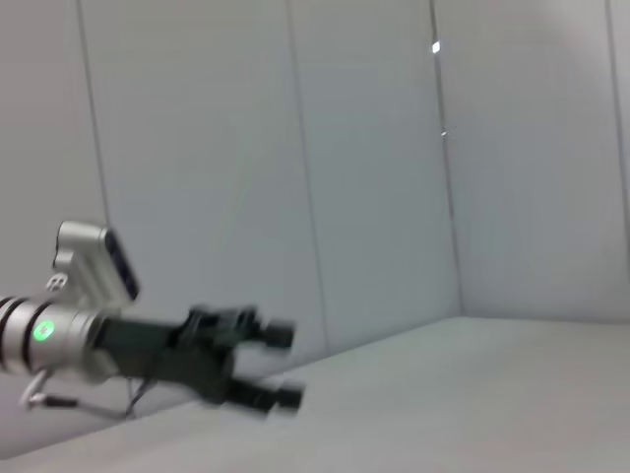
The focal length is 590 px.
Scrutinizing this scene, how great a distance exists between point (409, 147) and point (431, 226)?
183 mm

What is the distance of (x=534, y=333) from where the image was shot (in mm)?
1104

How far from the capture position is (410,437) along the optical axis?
2.229 feet

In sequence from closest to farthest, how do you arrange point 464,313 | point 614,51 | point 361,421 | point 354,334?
point 361,421 → point 614,51 → point 354,334 → point 464,313

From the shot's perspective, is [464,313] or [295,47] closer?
[295,47]

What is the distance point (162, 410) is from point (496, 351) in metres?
0.55

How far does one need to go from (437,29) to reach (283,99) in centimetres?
45.6

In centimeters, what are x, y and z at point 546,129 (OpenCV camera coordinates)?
(43.3, -21.0, 115.2)

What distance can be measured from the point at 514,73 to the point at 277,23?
0.48 metres

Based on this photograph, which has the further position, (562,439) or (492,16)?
(492,16)

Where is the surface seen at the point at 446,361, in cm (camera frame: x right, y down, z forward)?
(20.9, 20.2, 99.4)

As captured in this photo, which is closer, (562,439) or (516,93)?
(562,439)

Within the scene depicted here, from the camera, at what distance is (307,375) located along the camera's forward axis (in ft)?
3.31

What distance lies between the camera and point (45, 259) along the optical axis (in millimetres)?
839

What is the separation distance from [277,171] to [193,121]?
0.18 metres

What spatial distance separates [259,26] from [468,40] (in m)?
0.47

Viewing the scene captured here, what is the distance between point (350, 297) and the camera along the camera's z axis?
1.19 meters

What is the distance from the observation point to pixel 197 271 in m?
0.98

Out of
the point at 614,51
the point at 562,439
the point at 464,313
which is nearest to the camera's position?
the point at 562,439

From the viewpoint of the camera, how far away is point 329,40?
3.889ft

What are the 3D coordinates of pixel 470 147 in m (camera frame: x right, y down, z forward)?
(0.327, -0.201, 1.309)

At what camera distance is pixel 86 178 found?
0.88 metres

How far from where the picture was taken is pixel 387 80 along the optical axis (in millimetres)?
1277
